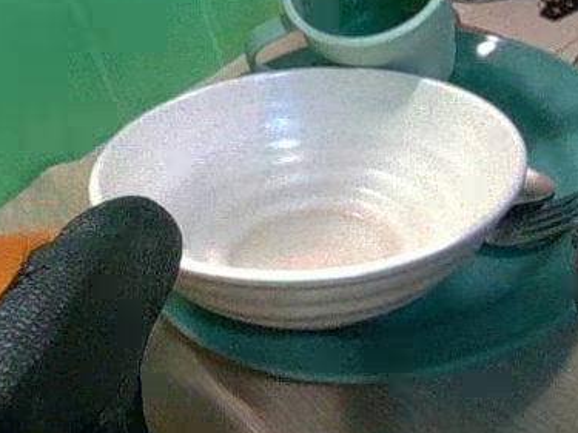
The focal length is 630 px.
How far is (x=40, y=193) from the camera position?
0.371 metres

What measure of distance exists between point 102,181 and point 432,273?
0.118 meters

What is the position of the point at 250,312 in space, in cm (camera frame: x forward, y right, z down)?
(19.7, -1.2, 2.9)

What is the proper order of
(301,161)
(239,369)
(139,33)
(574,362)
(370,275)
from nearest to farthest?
(370,275), (574,362), (239,369), (301,161), (139,33)

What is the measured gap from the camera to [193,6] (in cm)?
39.7

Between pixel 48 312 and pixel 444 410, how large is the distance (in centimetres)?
17.7

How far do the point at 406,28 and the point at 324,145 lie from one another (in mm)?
62

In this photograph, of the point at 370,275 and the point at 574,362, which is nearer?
the point at 370,275

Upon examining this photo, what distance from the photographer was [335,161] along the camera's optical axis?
279mm

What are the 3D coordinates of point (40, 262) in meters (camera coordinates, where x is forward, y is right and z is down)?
(0.075, -0.029, 0.005)

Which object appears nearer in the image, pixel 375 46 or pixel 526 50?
pixel 375 46

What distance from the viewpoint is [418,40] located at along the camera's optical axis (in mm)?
271

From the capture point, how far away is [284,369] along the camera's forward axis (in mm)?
213

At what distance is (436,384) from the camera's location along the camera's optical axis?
22.3 centimetres

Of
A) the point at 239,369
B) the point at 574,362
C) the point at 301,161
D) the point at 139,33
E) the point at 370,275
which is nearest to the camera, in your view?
the point at 370,275

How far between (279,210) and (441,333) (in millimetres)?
94

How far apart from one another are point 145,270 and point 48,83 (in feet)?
1.009

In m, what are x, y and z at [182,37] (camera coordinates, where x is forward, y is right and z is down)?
(0.402, -0.068, -0.115)

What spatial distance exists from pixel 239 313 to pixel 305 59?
15.5 cm

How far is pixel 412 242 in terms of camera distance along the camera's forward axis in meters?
0.245

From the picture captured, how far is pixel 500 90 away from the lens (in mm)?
309

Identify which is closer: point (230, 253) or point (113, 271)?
point (113, 271)

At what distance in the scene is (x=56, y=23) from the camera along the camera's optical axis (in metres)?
0.349
